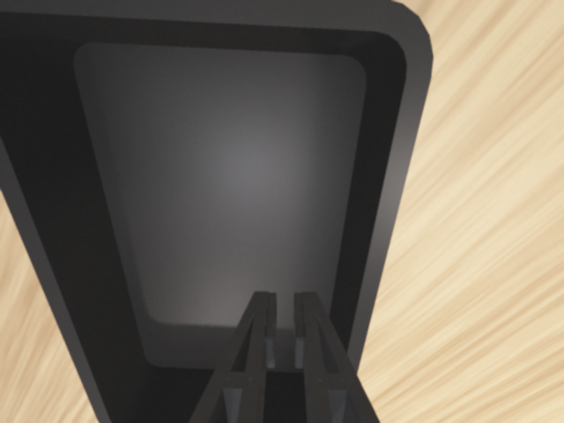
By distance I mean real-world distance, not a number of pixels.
I'd like to know the distance between the point at (x=419, y=265) and the point at (x=132, y=246). Say it as you would aloud.
seventeen centimetres
Now find how far the point at (x=190, y=130) is from the point at (x=324, y=254). Say it as you would aloud.
ten centimetres
Is the point at (x=324, y=254) at a shallower depth than the point at (x=376, y=39)? (yes/no)
no
what is distance of the tray @ (x=204, y=178) to the camera
Say it as you would aloud.
thirteen centimetres
How much is the distance from the tray @ (x=204, y=178) to the point at (x=376, y=39)? Say it as you would aloud.
nine centimetres
Can you tell how far the point at (x=419, y=265) is from the camera? Say it as you would aloud.
fifteen centimetres
